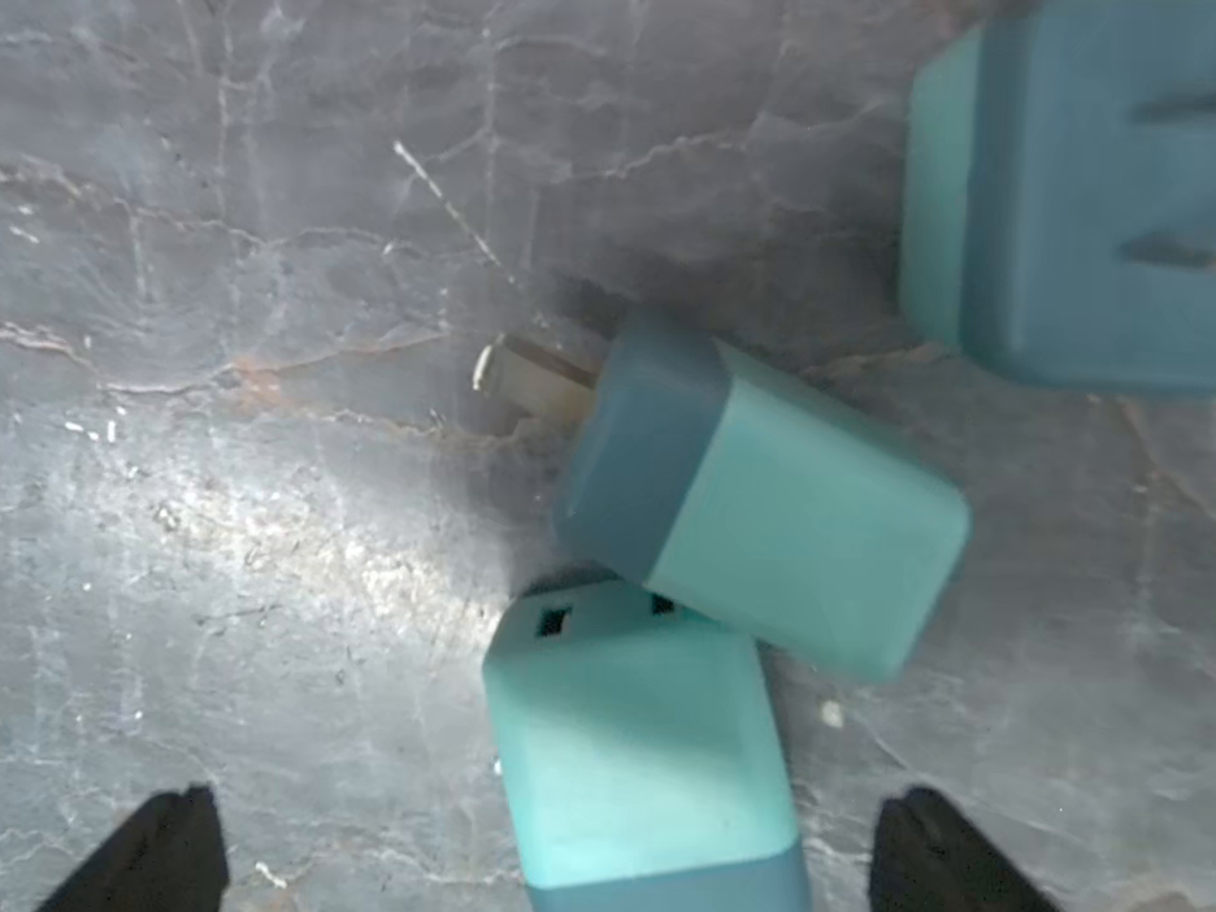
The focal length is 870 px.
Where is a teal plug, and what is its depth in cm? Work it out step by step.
Pixel: (626, 694)
Edges: (510, 808), (779, 751)
Size in pixels = sqrt((779 - 510)^2 + (808 - 751)^2) = 275 px
Actual size ≈ 4.0 cm
Depth = focal length * actual size / size in pixels = 870 * 4.0 / 275 = 12.7 cm
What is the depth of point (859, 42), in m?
0.133
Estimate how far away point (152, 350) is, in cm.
15.4
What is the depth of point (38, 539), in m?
0.161
